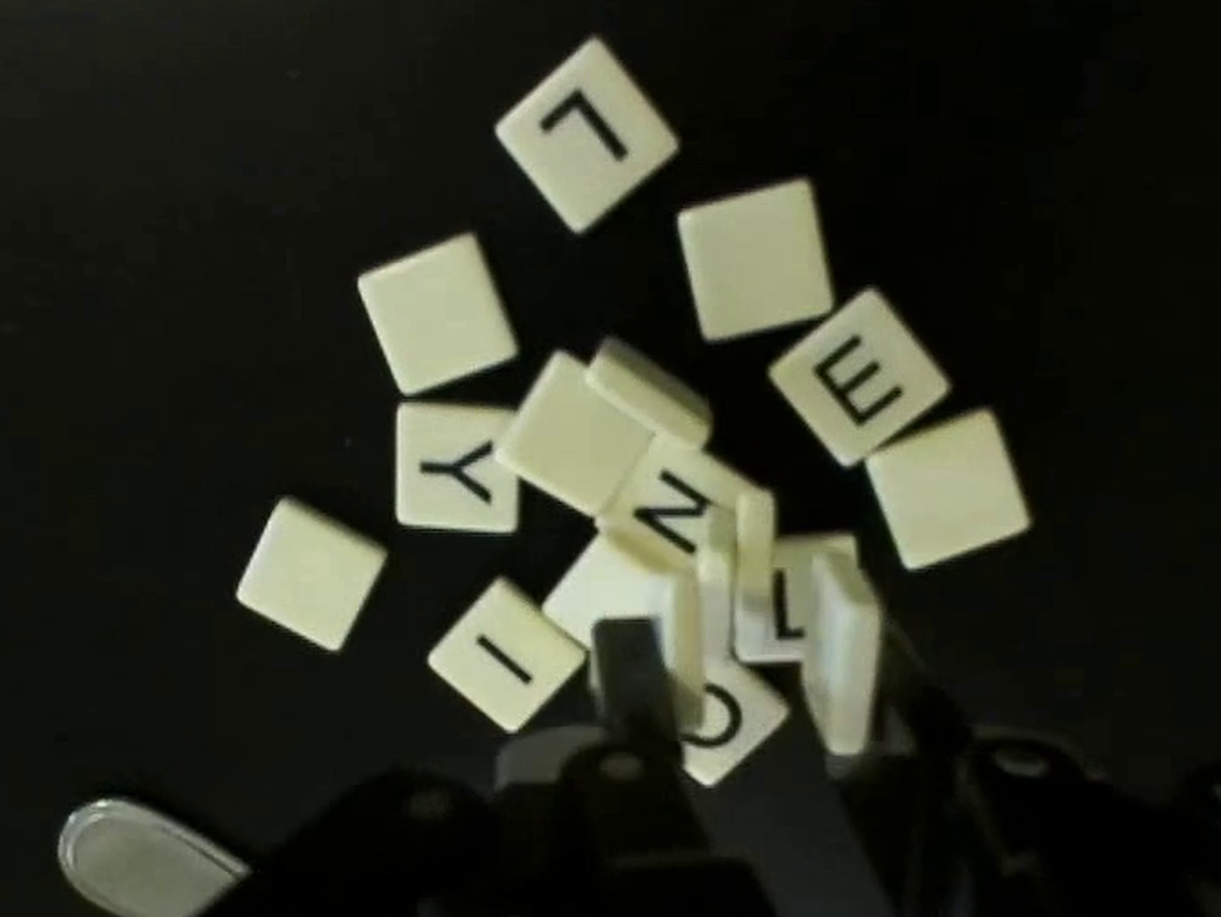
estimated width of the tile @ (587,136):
0.019 metres
